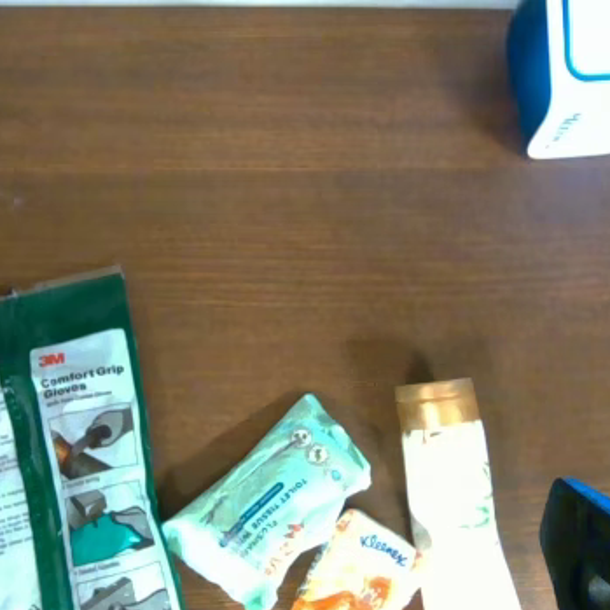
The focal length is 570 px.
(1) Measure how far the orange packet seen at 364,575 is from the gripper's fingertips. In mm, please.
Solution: 263 mm, roughly.
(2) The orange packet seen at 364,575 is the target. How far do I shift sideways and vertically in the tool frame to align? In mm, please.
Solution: Move 56 mm to the right and 205 mm down.
